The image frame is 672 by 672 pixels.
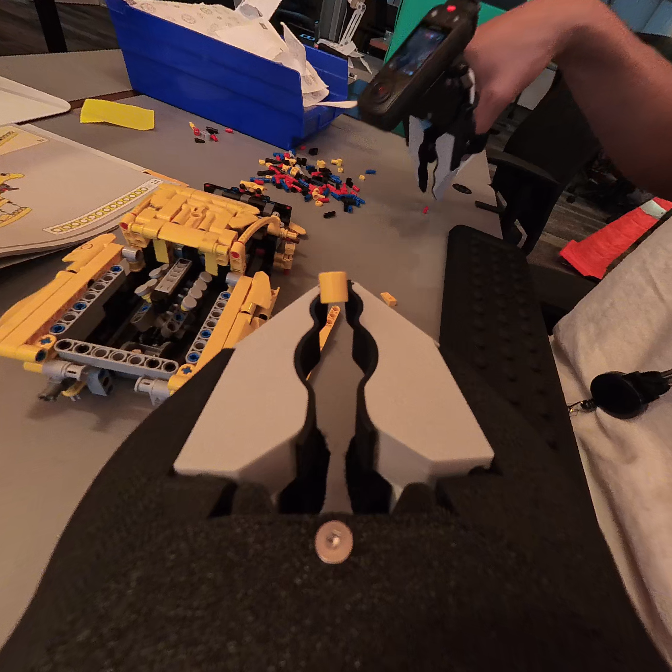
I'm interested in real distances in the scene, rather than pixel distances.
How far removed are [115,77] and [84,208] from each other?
0.381 m

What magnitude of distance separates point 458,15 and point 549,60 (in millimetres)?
106

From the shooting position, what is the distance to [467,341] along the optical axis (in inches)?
10.22

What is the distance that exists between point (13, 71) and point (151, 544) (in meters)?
0.666

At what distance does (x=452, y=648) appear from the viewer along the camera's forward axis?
0.042 meters

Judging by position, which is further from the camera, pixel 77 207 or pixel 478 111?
pixel 478 111

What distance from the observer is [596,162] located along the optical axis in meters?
3.097

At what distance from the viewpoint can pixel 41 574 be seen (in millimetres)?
138

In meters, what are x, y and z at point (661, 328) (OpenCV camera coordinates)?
(0.234, -0.006, 0.228)

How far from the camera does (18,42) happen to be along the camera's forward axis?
7.095ft

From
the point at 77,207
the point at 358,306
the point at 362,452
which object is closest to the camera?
the point at 362,452

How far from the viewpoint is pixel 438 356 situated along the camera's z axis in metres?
0.092

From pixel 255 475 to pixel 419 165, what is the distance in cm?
43.2

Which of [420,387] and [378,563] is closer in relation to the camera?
[378,563]

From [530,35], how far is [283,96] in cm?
28.5

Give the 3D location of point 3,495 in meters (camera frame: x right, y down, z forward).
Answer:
(-0.147, 0.070, 0.151)

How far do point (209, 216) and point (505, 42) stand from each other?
0.311 m

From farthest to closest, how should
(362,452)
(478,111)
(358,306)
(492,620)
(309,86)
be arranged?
1. (309,86)
2. (478,111)
3. (358,306)
4. (362,452)
5. (492,620)

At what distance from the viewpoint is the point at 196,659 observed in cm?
4.2

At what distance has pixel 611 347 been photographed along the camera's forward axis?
0.846ft

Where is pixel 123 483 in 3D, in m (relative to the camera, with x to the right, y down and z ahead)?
(-0.040, 0.027, 0.064)

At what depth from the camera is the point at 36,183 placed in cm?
28.5

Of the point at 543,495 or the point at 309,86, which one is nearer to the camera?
the point at 543,495
